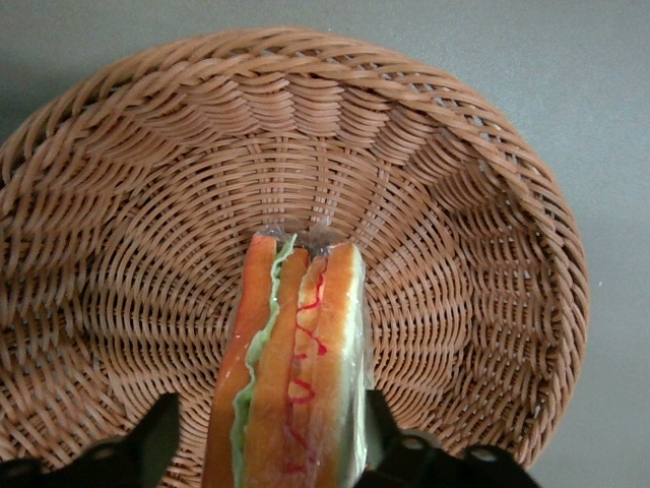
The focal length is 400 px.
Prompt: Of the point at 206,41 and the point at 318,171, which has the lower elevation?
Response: It's the point at 318,171.

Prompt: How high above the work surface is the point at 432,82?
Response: Its height is 2.1 in.

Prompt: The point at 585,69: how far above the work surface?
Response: It's 0.0 in up.

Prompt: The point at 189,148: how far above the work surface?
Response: Its height is 0.7 in.

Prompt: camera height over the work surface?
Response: It's 8.2 in up.

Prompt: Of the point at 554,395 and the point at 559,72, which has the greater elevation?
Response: It's the point at 554,395.

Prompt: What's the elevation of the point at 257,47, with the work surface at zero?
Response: It's 2.0 in up.

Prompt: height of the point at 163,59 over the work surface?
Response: It's 2.0 in up.

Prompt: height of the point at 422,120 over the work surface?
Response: It's 1.9 in up.

